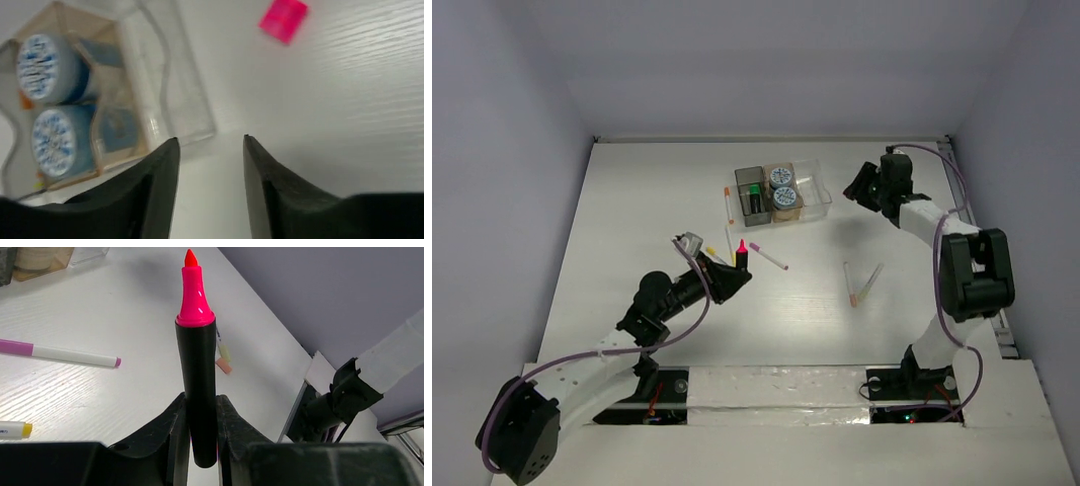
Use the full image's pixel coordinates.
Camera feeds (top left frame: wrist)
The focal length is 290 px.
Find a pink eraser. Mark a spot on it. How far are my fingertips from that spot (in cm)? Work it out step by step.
Where the fingertips would meet: at (211, 143), depth ≈ 14.9 cm
Pink eraser: at (283, 17), depth ≈ 21.2 cm
Forward = object depth - fingertip depth = 21.2 - 14.9 = 6.3 cm
Right of the fingertips ≈ 5.1 cm
Down from the fingertips ≈ -8.5 cm
Straight-line distance = √(forward² + right² + down²) = √(6.3² + 5.1² + (-8.5)²) = 11.7 cm
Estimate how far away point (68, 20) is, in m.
0.249
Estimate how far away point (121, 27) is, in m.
0.298
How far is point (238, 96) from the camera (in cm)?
24.3
